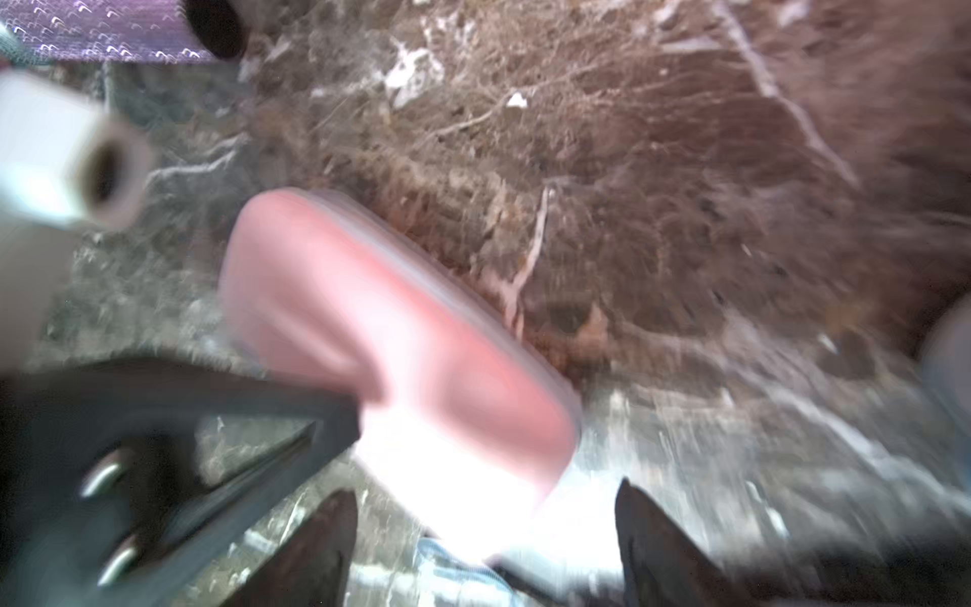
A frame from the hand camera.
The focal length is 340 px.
planar end effector move to the sleeve at [400, 337]: left 3.2 centimeters; up 2.2 centimeters
the sleeve at [400, 337] ahead of fingertips along the approach axis: 4.9 centimeters
